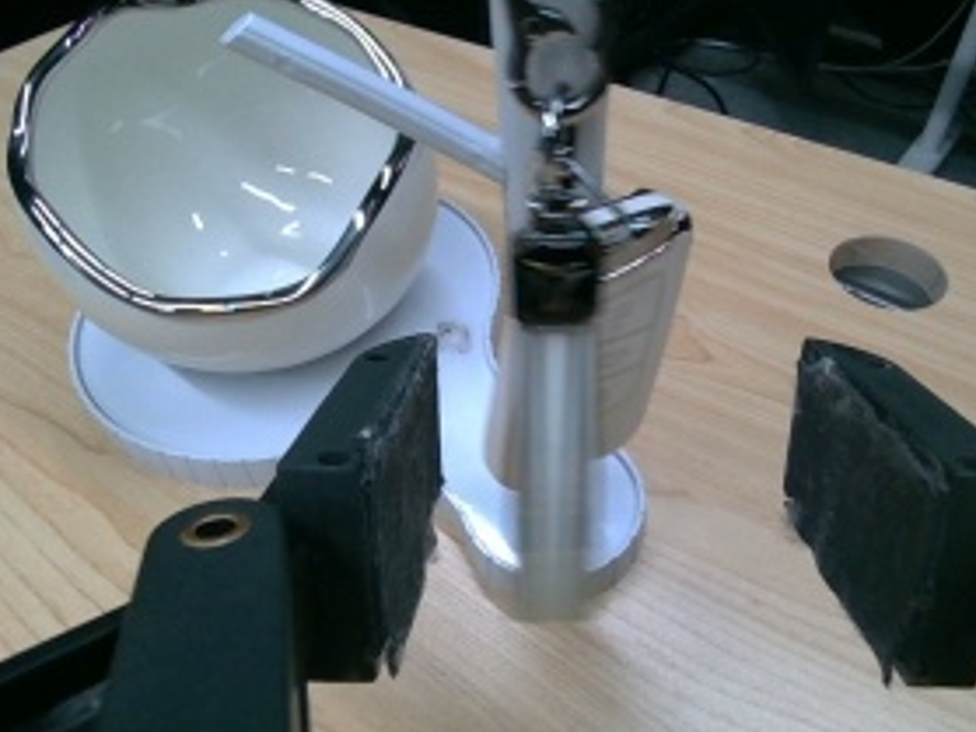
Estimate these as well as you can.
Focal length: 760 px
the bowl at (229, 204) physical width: 12 centimeters
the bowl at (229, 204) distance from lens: 30 centimeters
